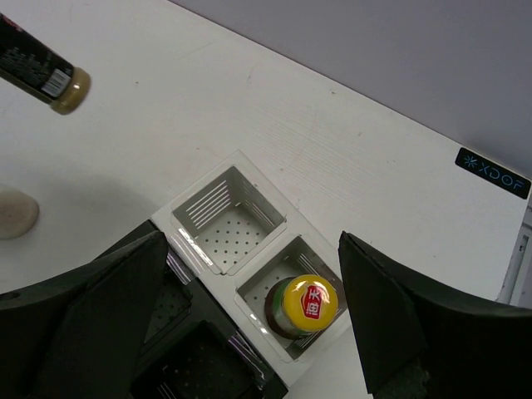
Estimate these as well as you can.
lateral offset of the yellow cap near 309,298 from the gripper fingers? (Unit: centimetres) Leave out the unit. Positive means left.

-3.2

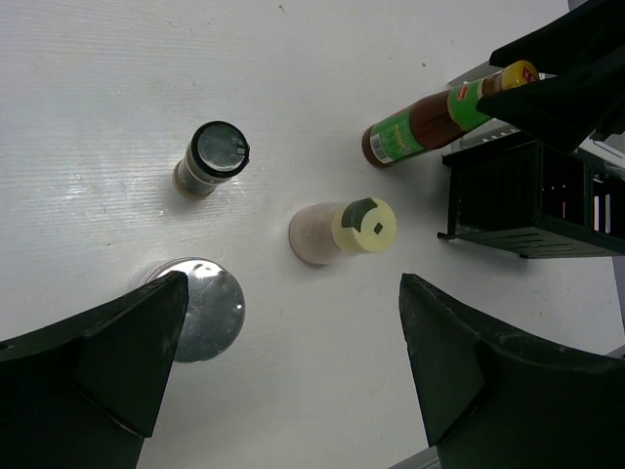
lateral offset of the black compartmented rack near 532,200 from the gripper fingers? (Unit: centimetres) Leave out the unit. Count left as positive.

-23.7

